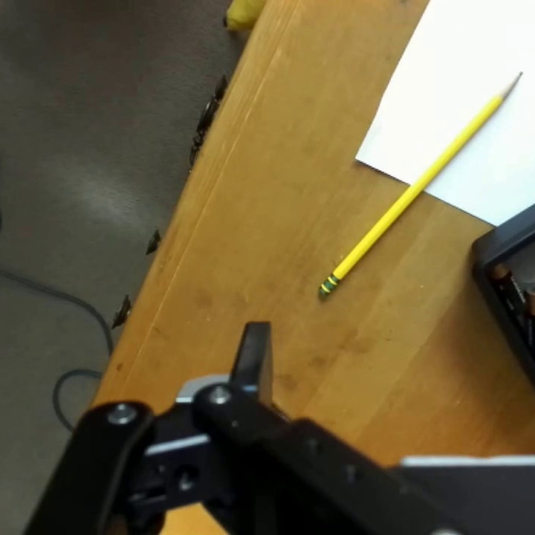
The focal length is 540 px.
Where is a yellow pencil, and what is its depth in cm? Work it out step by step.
Location: (416, 188)
Edge pixels: (319, 295), (521, 73)
Size in the image = sqrt((521 - 319)**2 + (295 - 73)**2) = 300 px
True size ~ 17.6 cm
Distance = focal length * true size / size in the image = 540 * 17.6 / 300 = 31.7 cm
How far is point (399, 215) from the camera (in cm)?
33.9
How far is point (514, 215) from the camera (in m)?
0.35
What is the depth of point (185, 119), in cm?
104.7
